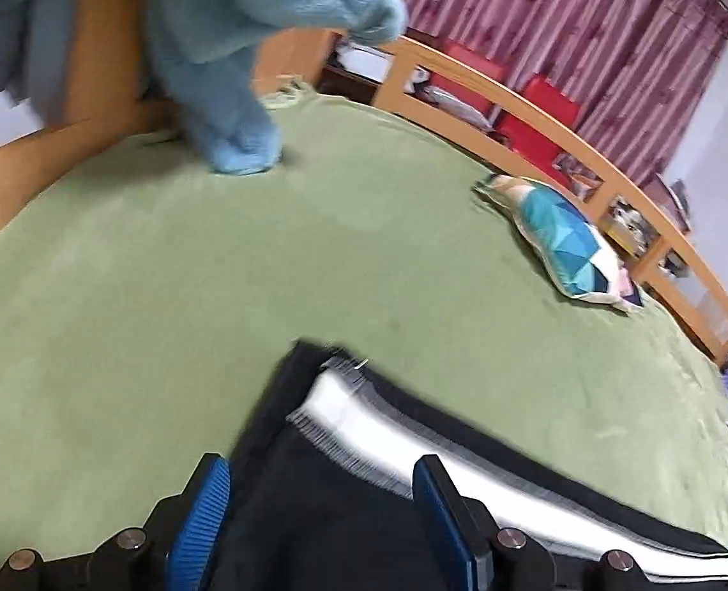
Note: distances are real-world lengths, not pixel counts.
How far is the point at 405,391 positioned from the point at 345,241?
0.204m

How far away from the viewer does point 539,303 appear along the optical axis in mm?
541

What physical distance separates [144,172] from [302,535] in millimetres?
383

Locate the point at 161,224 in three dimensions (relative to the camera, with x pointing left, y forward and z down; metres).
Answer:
(0.177, 0.315, -0.069)

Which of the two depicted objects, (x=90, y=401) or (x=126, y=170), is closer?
(x=90, y=401)

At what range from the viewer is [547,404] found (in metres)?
0.364

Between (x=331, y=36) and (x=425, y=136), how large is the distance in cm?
37.3

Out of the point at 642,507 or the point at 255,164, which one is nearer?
the point at 642,507

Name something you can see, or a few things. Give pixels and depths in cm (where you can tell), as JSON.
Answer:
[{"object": "green blanket", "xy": [103, 301], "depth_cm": 22.5}, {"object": "patchwork pillow", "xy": [563, 237], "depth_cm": 63.8}, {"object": "blue plush toy", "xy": [231, 78], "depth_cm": 40.8}, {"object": "wooden rail", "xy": [550, 116]}]

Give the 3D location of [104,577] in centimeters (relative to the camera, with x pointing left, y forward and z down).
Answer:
(4.8, 4.7, 5.1)

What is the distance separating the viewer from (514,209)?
0.737 m

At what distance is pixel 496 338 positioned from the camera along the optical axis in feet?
1.346

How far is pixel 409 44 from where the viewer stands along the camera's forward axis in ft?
2.842

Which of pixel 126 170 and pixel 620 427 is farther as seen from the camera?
pixel 620 427

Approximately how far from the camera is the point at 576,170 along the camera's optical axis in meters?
2.082

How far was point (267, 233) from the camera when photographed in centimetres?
37.3

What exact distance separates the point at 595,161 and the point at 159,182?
1.060 m

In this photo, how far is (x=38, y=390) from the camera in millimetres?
156
